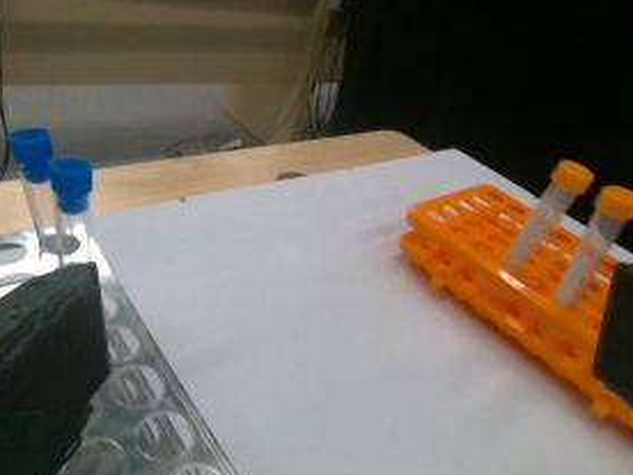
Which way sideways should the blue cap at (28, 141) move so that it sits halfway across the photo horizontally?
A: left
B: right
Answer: B: right
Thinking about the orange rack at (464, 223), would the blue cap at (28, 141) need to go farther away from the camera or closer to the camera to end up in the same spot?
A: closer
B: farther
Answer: B: farther
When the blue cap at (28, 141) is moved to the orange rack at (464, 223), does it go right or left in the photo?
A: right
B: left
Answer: A: right
